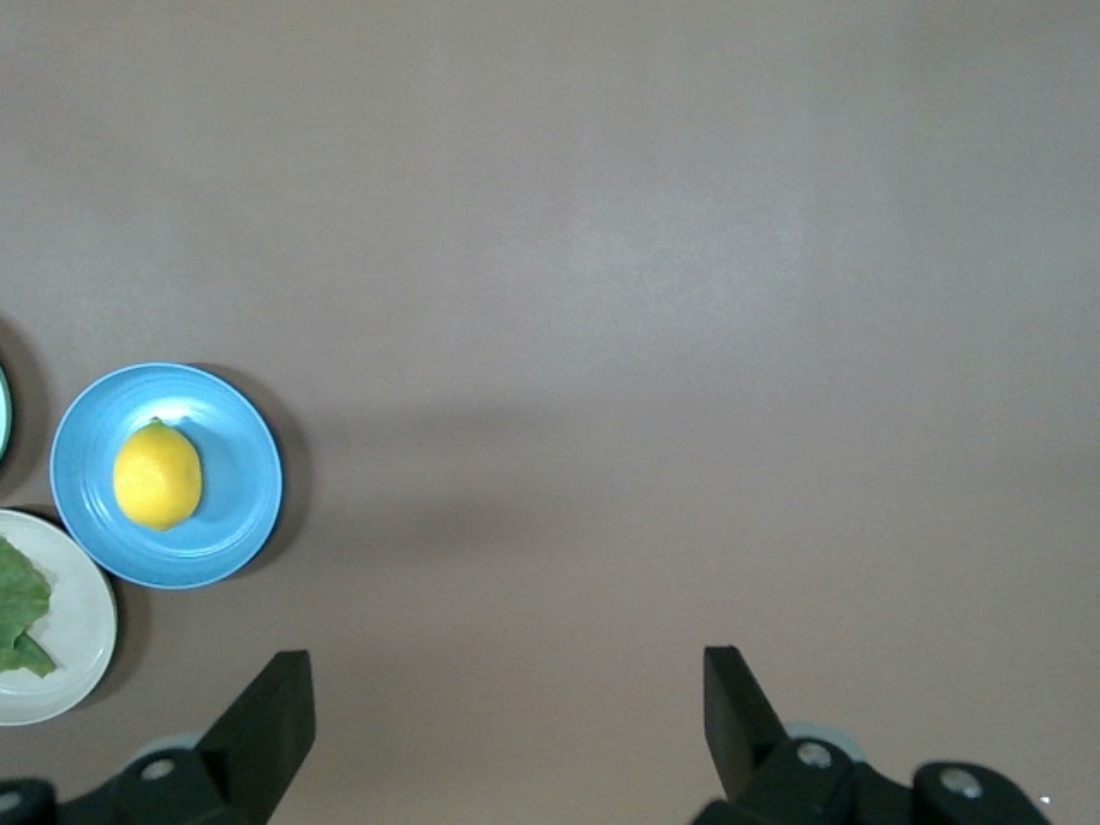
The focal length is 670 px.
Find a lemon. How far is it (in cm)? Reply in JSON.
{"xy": [158, 471], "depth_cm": 53.0}
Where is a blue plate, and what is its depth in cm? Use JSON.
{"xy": [231, 525], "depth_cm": 58.7}
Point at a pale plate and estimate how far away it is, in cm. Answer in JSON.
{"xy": [78, 631], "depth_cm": 60.2}
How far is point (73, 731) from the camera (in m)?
0.623
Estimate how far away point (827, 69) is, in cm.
56.0
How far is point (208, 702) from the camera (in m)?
0.620
